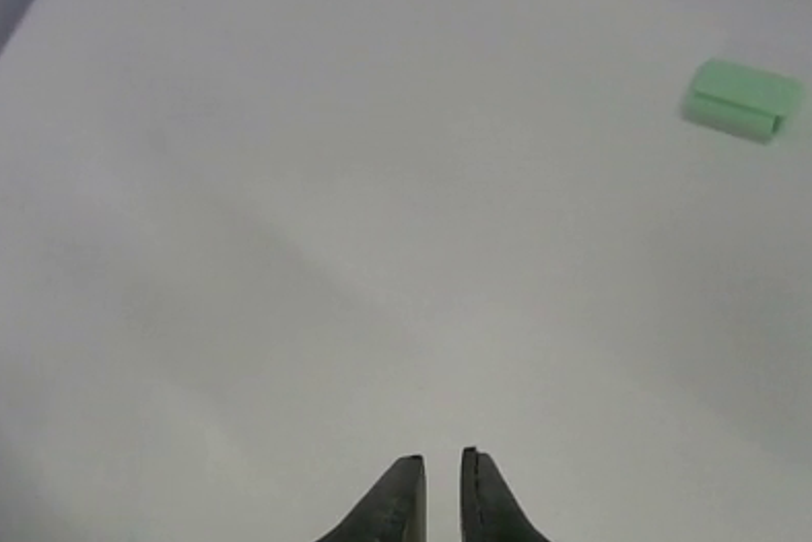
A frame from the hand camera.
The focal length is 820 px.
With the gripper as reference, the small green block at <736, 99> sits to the right.
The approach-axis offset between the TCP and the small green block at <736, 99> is 19.9 centimeters.
